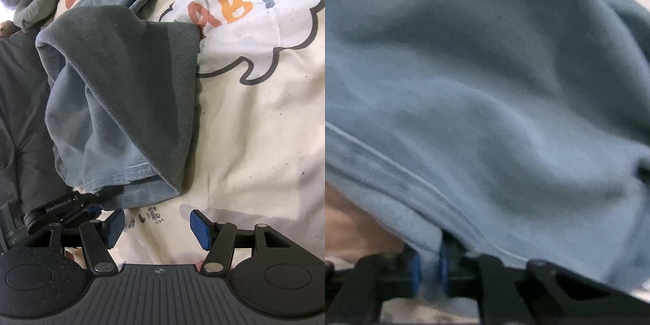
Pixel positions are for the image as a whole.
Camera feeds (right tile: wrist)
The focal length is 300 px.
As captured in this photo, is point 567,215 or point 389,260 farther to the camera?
point 567,215

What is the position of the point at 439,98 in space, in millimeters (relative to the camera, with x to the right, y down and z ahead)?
(-19, -26, 120)

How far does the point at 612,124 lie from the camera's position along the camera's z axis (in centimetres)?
17.6

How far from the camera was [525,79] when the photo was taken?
14.7 cm

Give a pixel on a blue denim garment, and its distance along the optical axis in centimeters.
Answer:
(430,54), 13.0 centimeters

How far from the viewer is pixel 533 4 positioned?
13.7 cm

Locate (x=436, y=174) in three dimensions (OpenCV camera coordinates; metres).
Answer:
(-0.020, 0.005, 0.118)

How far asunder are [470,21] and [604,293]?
4.68 inches

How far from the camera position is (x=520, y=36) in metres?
0.139

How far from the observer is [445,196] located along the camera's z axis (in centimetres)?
11.8

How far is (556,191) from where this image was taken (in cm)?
15.0

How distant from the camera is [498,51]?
0.138m

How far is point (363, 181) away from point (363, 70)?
0.155 feet

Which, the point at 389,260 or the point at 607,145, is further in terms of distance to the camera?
the point at 607,145

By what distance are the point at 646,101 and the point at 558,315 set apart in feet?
0.492

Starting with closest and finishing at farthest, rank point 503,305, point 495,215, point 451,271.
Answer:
1. point 503,305
2. point 451,271
3. point 495,215

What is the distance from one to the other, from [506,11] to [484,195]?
3.46 inches

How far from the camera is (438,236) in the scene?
0.372 feet
